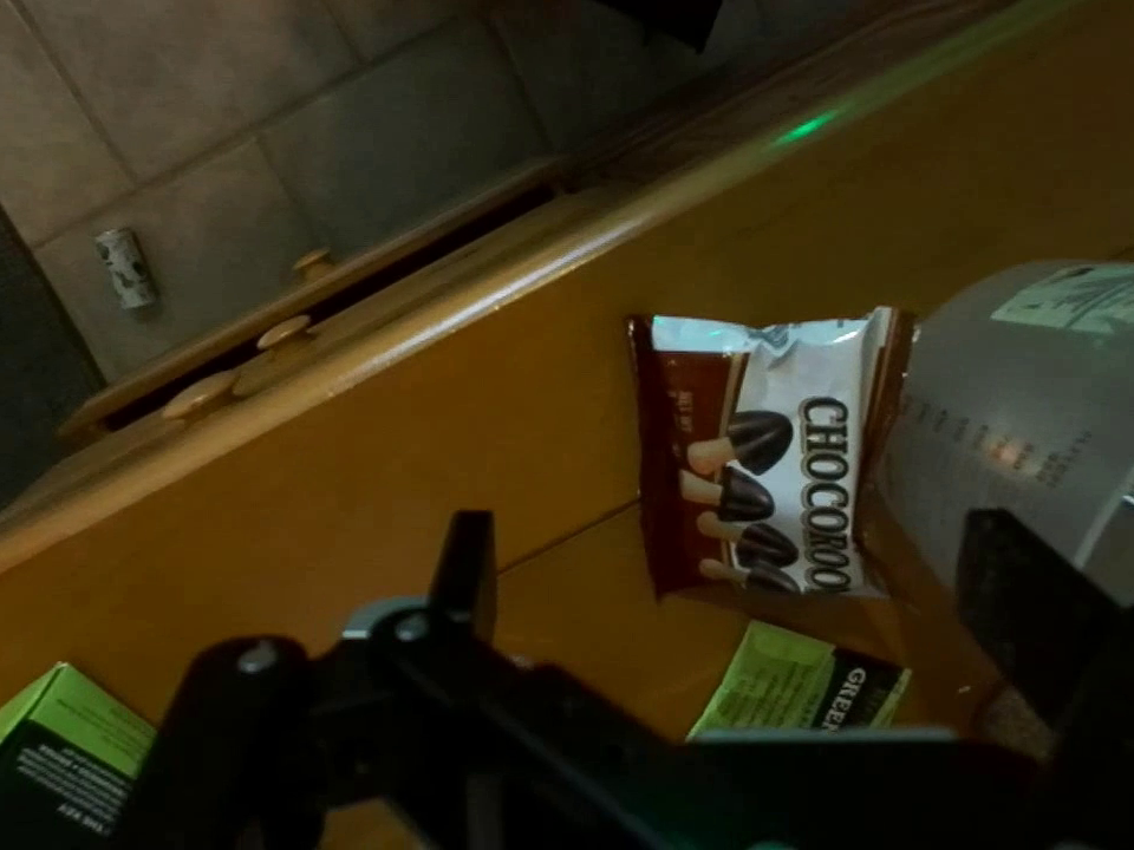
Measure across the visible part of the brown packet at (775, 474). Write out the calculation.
True size ~ 8.5 cm
Endpoints: (770, 327), (779, 590)
Size in pixels = sqrt((779 - 770)**2 + (590 - 327)**2) = 263 px
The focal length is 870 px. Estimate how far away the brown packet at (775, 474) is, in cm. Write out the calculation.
Depth = focal length * true size / size in pixels = 870 * 8.5 / 263 = 28.1 cm
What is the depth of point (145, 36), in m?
1.017
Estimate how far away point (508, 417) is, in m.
0.281
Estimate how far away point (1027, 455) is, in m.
0.202
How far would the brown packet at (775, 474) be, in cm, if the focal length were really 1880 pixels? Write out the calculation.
Depth = focal length * true size / size in pixels = 1880 * 8.5 / 263 = 60.8 cm
